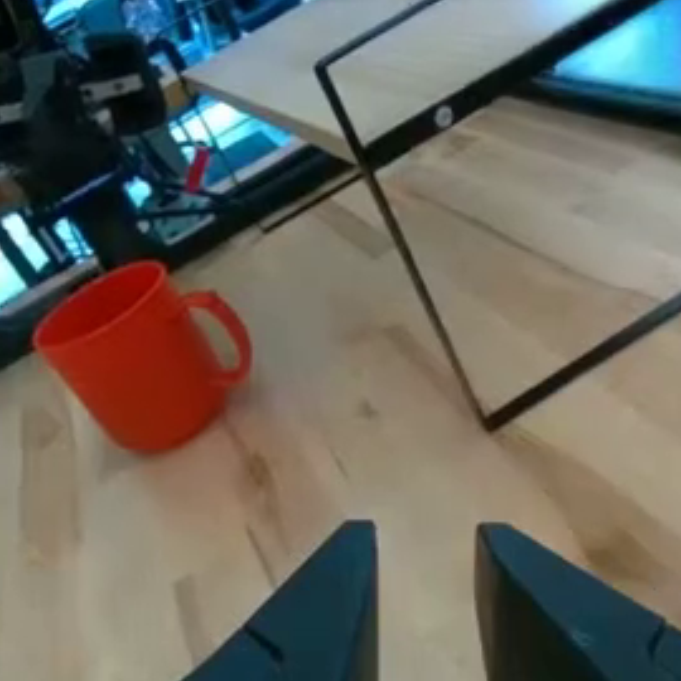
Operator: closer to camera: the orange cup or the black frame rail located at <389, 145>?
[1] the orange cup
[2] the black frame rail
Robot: 2
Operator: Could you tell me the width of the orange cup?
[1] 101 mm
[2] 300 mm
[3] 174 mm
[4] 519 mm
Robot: 1
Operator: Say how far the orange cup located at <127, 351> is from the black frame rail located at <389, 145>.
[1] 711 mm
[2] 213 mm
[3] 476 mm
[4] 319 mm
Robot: 2
